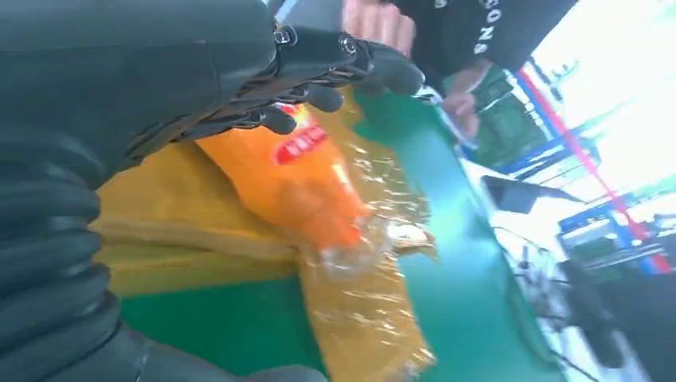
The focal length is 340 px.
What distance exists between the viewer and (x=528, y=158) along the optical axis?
1.991 m

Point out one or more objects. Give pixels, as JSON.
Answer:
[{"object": "crinkled sheet", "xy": [359, 302]}]
